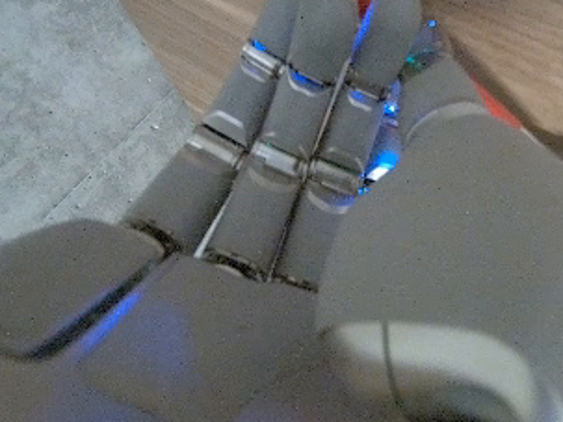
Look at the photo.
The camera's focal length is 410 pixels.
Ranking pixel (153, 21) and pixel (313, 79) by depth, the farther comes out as pixel (153, 21).
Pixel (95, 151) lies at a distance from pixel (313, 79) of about 0.362m.
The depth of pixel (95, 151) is 0.432m.
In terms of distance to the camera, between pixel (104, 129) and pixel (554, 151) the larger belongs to pixel (104, 129).
